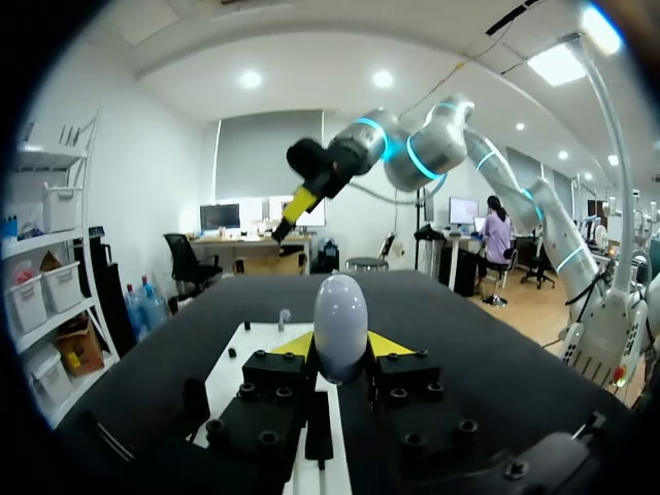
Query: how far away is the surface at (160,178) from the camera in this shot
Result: 1.72 m
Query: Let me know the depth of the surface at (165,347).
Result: 0.24 m
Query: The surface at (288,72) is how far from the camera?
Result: 1.62 m
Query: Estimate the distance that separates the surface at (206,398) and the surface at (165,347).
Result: 0.19 m
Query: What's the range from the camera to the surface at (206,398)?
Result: 0.14 m
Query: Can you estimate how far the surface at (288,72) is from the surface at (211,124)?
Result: 1.65 m
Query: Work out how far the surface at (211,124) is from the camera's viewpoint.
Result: 2.46 m
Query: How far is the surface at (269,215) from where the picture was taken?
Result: 2.77 m
